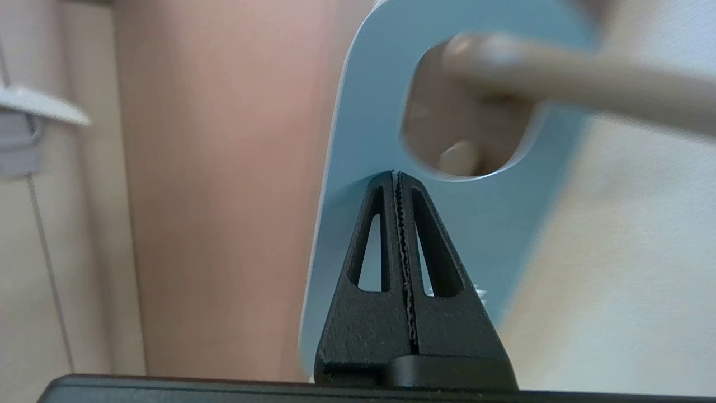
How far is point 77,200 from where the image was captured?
359 millimetres

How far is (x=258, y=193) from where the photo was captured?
0.297 metres

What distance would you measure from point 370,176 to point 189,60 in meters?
0.227

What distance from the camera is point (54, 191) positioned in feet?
1.070

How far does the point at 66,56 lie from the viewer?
0.317 m

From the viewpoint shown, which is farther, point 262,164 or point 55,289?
point 55,289

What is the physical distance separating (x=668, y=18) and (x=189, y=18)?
11.28 inches

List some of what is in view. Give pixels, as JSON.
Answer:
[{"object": "door handle", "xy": [587, 79]}]

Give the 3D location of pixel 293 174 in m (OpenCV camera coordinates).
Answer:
(-0.049, -0.021, 0.273)

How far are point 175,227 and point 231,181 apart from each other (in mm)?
112

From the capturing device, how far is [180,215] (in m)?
0.359

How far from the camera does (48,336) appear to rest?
0.351 meters

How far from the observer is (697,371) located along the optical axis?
16.0 centimetres

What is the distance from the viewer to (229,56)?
0.265 m

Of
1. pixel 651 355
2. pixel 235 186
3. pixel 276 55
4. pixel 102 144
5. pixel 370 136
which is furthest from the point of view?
pixel 102 144

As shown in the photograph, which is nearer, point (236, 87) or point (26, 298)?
point (236, 87)

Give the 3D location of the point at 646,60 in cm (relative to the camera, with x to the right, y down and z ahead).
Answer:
(11.1, -5.5, 13.8)

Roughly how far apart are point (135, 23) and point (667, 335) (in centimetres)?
40.8
